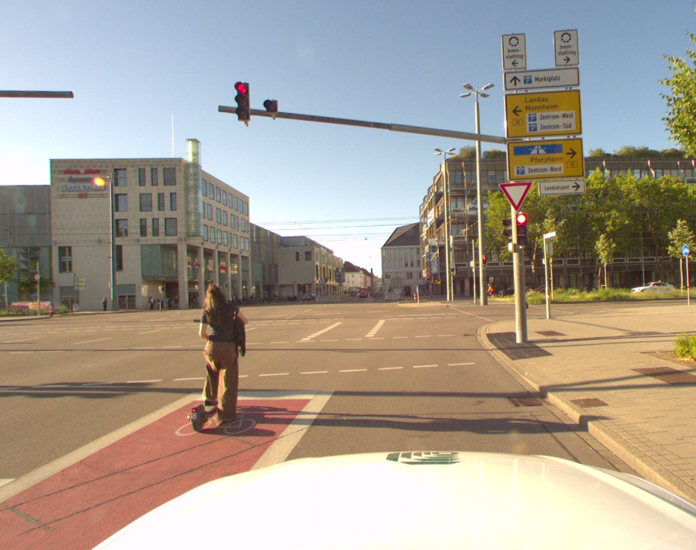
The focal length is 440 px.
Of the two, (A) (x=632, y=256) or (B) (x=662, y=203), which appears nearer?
(B) (x=662, y=203)

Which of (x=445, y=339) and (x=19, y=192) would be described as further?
(x=19, y=192)

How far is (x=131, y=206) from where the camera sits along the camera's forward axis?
67.0 m

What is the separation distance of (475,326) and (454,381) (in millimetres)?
9081

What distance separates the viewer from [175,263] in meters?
70.9

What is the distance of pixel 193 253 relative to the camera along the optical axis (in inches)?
2996

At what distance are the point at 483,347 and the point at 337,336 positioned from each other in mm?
5062

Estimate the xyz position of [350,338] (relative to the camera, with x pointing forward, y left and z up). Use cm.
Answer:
(1305, -21, -187)

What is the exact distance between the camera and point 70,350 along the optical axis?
12878mm

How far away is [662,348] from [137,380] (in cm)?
994

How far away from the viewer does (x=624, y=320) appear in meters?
14.2

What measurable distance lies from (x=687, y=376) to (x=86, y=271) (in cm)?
7327

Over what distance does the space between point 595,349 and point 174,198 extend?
6576cm

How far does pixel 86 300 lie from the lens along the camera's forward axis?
220ft

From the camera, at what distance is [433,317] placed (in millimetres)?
20120

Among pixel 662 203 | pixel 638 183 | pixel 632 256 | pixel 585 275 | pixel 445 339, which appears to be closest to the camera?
pixel 445 339

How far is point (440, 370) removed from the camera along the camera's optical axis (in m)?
7.61

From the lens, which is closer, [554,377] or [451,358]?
[554,377]

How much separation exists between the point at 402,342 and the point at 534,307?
1611 centimetres

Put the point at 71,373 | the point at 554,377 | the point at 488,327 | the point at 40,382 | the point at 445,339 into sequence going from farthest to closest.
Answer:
the point at 488,327 → the point at 445,339 → the point at 71,373 → the point at 40,382 → the point at 554,377

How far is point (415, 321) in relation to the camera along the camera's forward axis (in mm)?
18640

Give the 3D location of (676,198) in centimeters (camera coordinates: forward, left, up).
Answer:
(5275, -4418, 1011)

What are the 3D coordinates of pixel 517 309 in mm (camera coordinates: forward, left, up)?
(24116, -9947, -1941)
